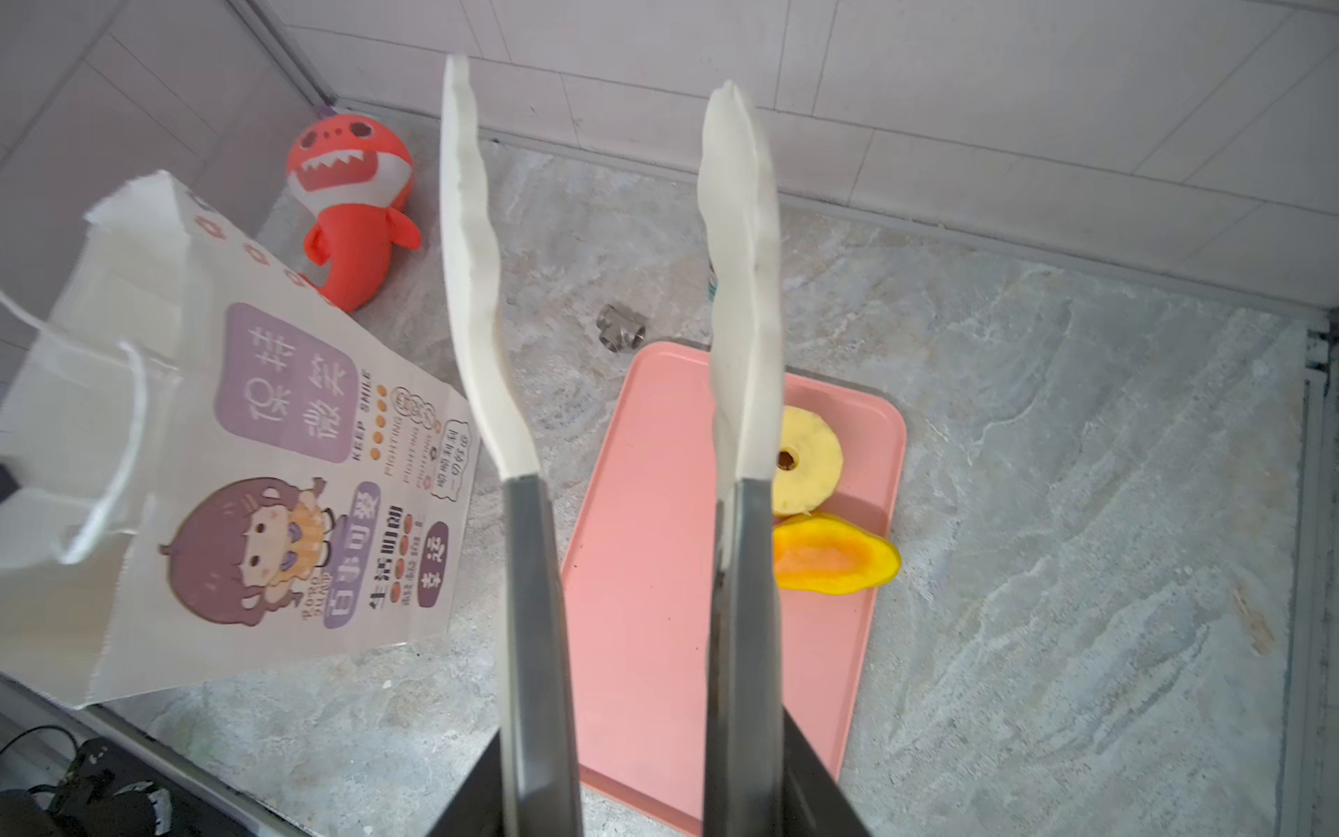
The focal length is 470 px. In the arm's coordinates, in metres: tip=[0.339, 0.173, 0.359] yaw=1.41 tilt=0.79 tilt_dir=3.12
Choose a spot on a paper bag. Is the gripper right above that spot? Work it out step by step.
Paper bag: at (239, 460)
Going straight down, the gripper lands at: (692, 641)
Error right in the picture ≈ -0.231 m
Error up in the picture ≈ 0.095 m
Picture right, in the arm's axes = (cos(yaw), sin(yaw)) = (cos(1.41), sin(1.41)) = (0.160, 0.987)
Picture up, in the arm's axes = (-sin(yaw), cos(yaw)) = (-0.987, 0.160)
Move = error right · picture right + error up · picture up = -0.231 · (0.160, 0.987) + 0.095 · (-0.987, 0.160) = (-0.131, -0.213) m
Goal = tip + move = (0.339, 0.173) + (-0.131, -0.213) = (0.208, -0.040) m
Length of the move = √((-0.131)² + (-0.213)²) = 0.250 m
Lined up (within 0.02 m)? 0.250 ≥ 0.02, so no
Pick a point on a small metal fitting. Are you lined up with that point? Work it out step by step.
Small metal fitting: at (621, 326)
Going straight down, the gripper lands at: (692, 641)
Error right in the picture ≈ -0.063 m
Error up in the picture ≈ 0.282 m
Picture right, in the arm's axes = (cos(yaw), sin(yaw)) = (cos(1.41), sin(1.41)) = (0.160, 0.987)
Picture up, in the arm's axes = (-sin(yaw), cos(yaw)) = (-0.987, 0.160)
Move = error right · picture right + error up · picture up = -0.063 · (0.160, 0.987) + 0.282 · (-0.987, 0.160) = (-0.288, -0.017) m
Goal = tip + move = (0.339, 0.173) + (-0.288, -0.017) = (0.051, 0.156) m
Length of the move = √((-0.288)² + (-0.017)²) = 0.289 m
Lined up (within 0.02 m)? 0.289 ≥ 0.02, so no
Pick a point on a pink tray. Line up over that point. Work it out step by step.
Pink tray: at (639, 553)
Going straight down, the gripper lands at: (692, 641)
Error right in the picture ≈ -0.047 m
Error up in the picture ≈ 0.072 m
Picture right, in the arm's axes = (cos(yaw), sin(yaw)) = (cos(1.41), sin(1.41)) = (0.160, 0.987)
Picture up, in the arm's axes = (-sin(yaw), cos(yaw)) = (-0.987, 0.160)
Move = error right · picture right + error up · picture up = -0.047 · (0.160, 0.987) + 0.072 · (-0.987, 0.160) = (-0.079, -0.035) m
Goal = tip + move = (0.339, 0.173) + (-0.079, -0.035) = (0.260, 0.138) m
Length of the move = √((-0.079)² + (-0.035)²) = 0.086 m
Lined up before moving (within 0.02 m)? 0.086 ≥ 0.02, so no
